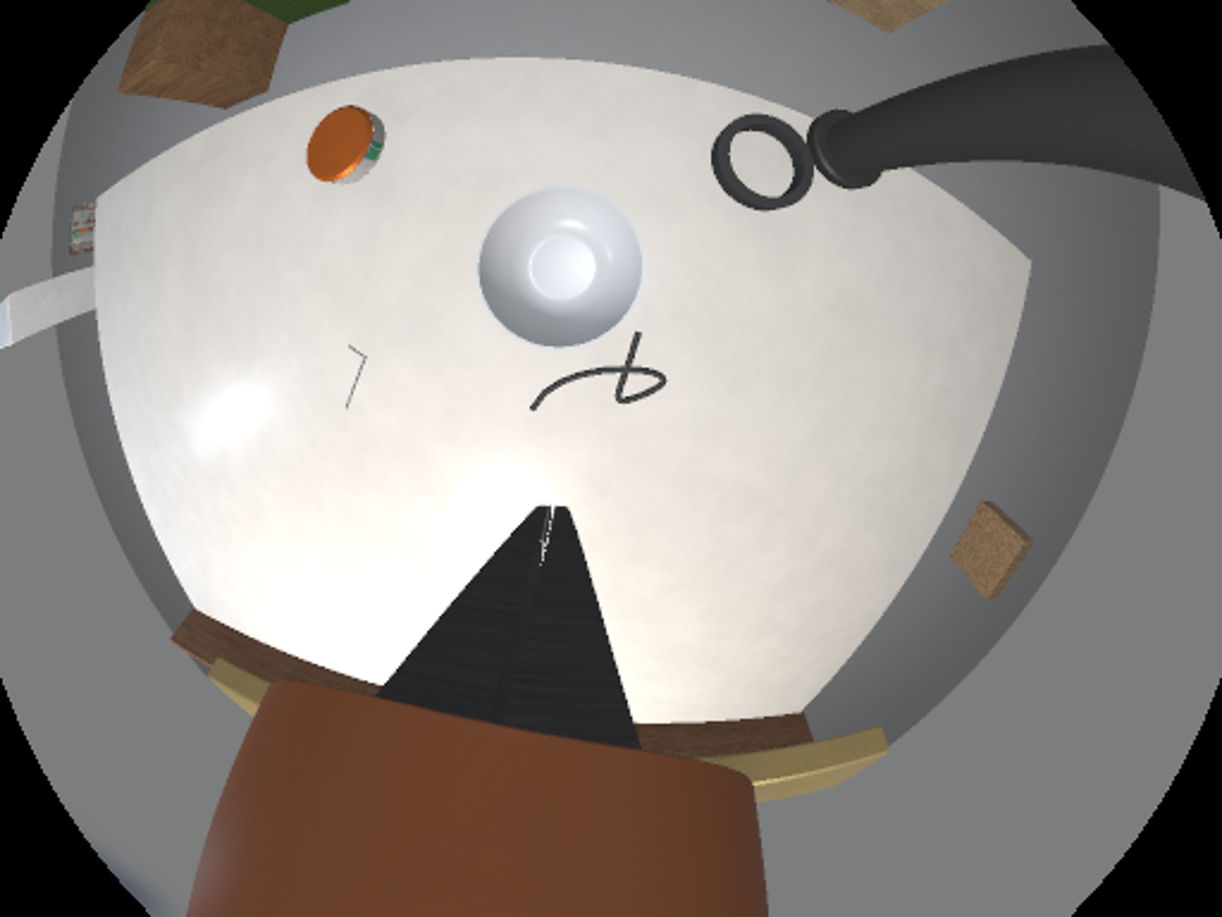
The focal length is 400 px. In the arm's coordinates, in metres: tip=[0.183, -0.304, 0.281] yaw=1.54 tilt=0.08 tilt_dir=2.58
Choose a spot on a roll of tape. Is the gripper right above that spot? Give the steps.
Roll of tape: pixel (788, 144)
Going straight down, the gripper lands at: (584, 343)
Gap right in the picture ≈ 0.189 m
Gap up in the picture ≈ 0.216 m
Picture right, in the arm's axes = (cos(yaw), sin(yaw)) = (cos(1.54), sin(1.54)) = (0.031, 1.000)
Picture up, in the arm's axes = (-sin(yaw), cos(yaw)) = (-1.000, 0.031)
Move = gap right × picture right + gap up × picture up = 0.189 × (0.031, 1.000) + 0.216 × (-1.000, 0.031) = (-0.210, 0.196) m
Goal = tip + move = (0.183, -0.304) + (-0.210, 0.196) = (-0.027, -0.108) m
Distance to move = √((-0.210)² + 0.196²) = 0.287 m
Lined up (within 0.02 m)? 0.287 ≥ 0.02, so no
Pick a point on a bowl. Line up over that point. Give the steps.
Bowl: pixel (559, 268)
Going straight down, the gripper lands at: (584, 343)
Gap right in the picture ≈ -0.026 m
Gap up in the picture ≈ 0.066 m
Picture right, in the arm's axes = (cos(yaw), sin(yaw)) = (cos(1.54), sin(1.54)) = (0.031, 1.000)
Picture up, in the arm's axes = (-sin(yaw), cos(yaw)) = (-1.000, 0.031)
Move = gap right × picture right + gap up × picture up = -0.026 × (0.031, 1.000) + 0.066 × (-1.000, 0.031) = (-0.067, -0.024) m
Goal = tip + move = (0.183, -0.304) + (-0.067, -0.024) = (0.116, -0.328) m
Distance to move = √((-0.067)² + (-0.024)²) = 0.071 m
Lined up before moving (within 0.02 m)? 0.071 ≥ 0.02, so no
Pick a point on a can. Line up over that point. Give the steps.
Can: pixel (344, 144)
Going straight down, the gripper lands at: (584, 343)
Gap right in the picture ≈ -0.241 m
Gap up in the picture ≈ 0.218 m
Picture right, in the arm's axes = (cos(yaw), sin(yaw)) = (cos(1.54), sin(1.54)) = (0.031, 1.000)
Picture up, in the arm's axes = (-sin(yaw), cos(yaw)) = (-1.000, 0.031)
Move = gap right × picture right + gap up × picture up = -0.241 × (0.031, 1.000) + 0.218 × (-1.000, 0.031) = (-0.225, -0.234) m
Goal = tip + move = (0.183, -0.304) + (-0.225, -0.234) = (-0.042, -0.538) m
Distance to move = √((-0.225)² + (-0.234)²) = 0.325 m
Lined up before moving (within 0.02 m)? 0.325 ≥ 0.02, so no
